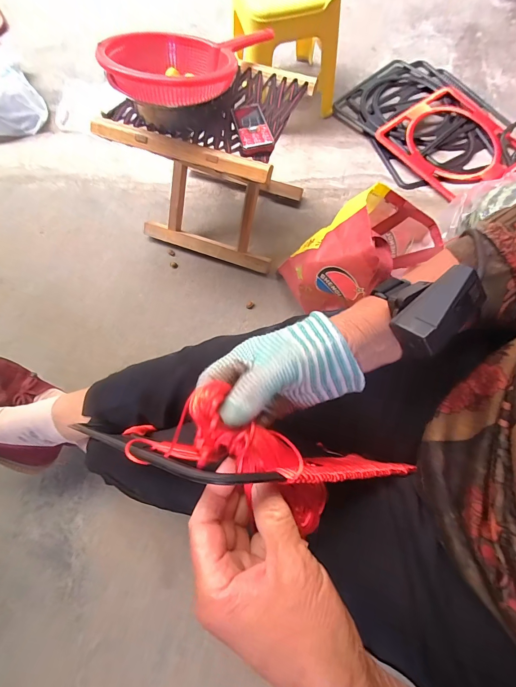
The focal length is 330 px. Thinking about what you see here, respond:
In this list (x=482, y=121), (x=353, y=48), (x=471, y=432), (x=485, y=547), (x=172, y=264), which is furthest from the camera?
(x=353, y=48)

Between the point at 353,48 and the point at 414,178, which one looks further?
the point at 353,48

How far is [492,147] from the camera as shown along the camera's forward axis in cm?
93.6

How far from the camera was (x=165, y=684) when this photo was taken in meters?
0.61

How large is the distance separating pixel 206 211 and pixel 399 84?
0.74m

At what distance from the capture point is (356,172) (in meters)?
0.94

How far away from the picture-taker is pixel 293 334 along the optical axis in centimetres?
24.5

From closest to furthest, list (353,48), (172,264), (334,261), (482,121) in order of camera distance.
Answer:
(334,261) → (172,264) → (482,121) → (353,48)

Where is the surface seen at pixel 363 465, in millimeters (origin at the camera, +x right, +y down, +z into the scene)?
(95, 111, 296)

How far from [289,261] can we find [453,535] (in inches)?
23.76

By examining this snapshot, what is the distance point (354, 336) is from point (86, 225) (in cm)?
87.4

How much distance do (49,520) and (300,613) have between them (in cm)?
68.4

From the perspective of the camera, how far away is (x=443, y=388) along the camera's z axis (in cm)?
35.3

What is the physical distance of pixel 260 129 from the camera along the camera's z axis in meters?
0.56

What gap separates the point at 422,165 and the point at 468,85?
36.1cm

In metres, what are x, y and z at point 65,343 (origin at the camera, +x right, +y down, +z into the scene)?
(-0.450, 0.001, 0.766)

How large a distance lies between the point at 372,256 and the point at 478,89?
0.92m

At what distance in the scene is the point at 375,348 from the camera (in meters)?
0.26

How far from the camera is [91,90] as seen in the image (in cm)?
97.4

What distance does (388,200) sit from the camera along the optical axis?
0.64 meters

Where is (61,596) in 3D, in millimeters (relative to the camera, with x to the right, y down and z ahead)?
(-370, 476, 616)

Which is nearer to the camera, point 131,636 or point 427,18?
point 131,636
